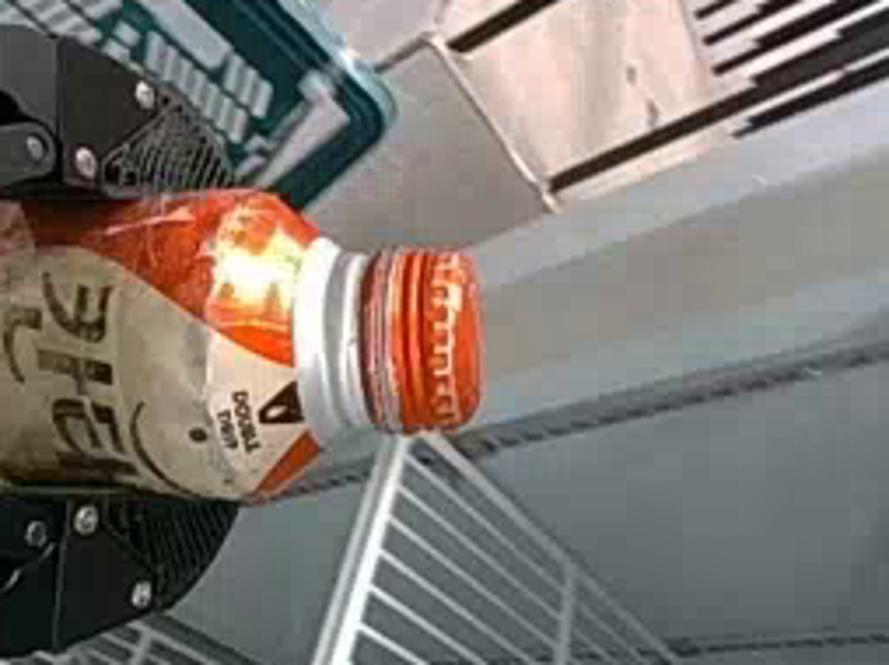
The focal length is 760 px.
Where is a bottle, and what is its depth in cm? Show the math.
Location: (148, 344)
Edges: (166, 197), (166, 491)
Apparent size = 491 − 197 = 294 px
Actual size ≈ 5.8 cm
Depth = focal length × actual size ÷ apparent size = 760 × 5.8 ÷ 294 = 15.0 cm
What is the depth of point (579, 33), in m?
1.582
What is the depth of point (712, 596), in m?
0.491
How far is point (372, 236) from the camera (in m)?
1.287
